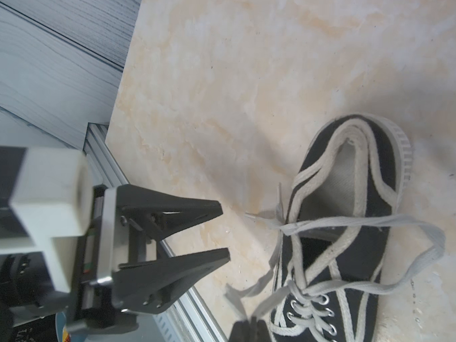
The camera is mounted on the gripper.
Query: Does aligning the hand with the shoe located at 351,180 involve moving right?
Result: yes
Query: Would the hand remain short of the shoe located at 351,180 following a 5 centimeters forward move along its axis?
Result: yes
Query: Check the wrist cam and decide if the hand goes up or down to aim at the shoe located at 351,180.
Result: In the picture, up.
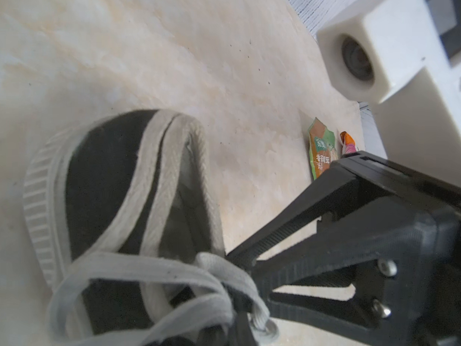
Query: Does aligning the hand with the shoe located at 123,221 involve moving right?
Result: no
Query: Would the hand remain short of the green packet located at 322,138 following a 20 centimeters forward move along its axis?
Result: yes
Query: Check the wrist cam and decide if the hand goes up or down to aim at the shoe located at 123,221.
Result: In the picture, up.
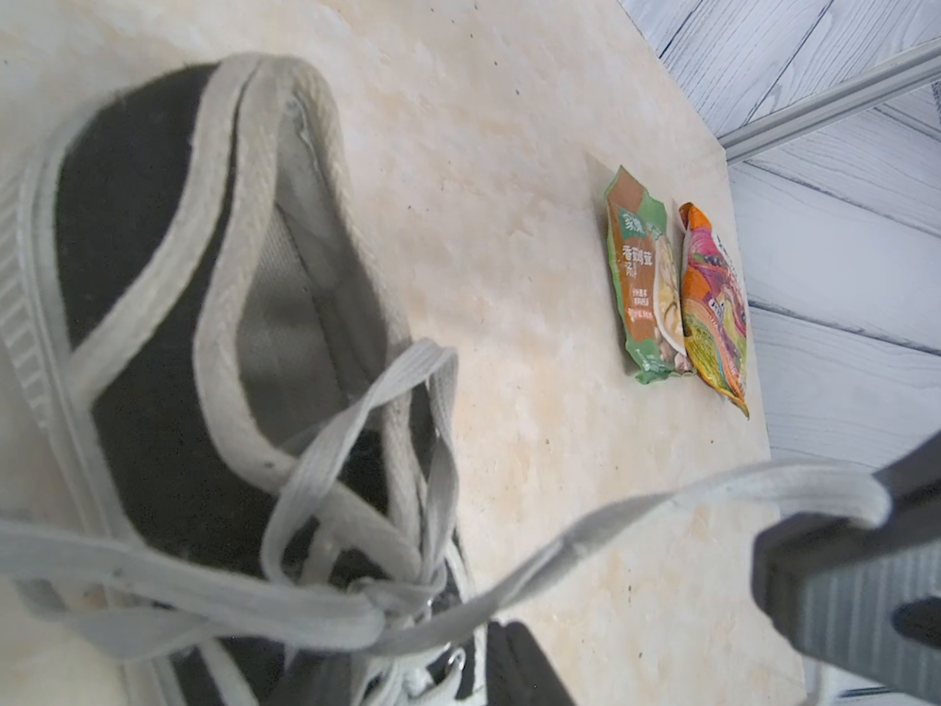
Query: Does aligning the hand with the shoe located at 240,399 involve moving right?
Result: no
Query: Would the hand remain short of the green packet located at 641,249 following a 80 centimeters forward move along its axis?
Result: no
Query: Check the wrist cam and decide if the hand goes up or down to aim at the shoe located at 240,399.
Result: In the picture, up.
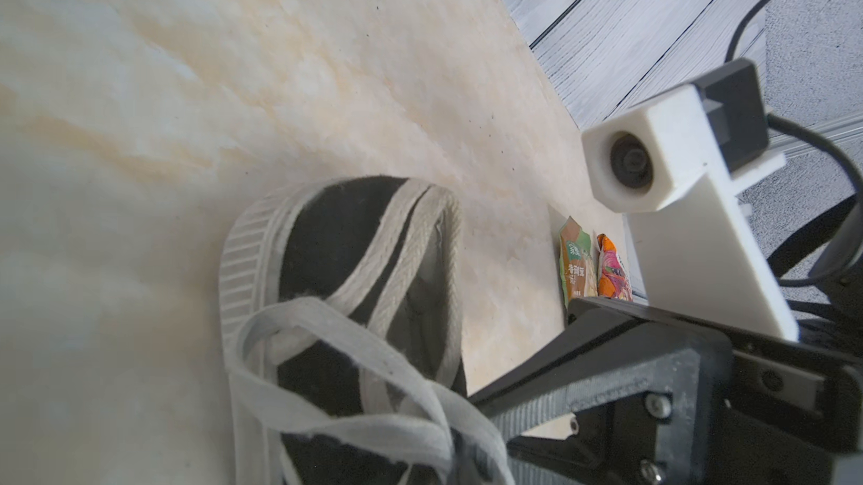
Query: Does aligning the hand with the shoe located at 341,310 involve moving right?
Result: no
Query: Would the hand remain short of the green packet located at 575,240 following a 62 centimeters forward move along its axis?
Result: no
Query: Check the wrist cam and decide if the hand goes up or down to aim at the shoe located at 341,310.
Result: In the picture, up.
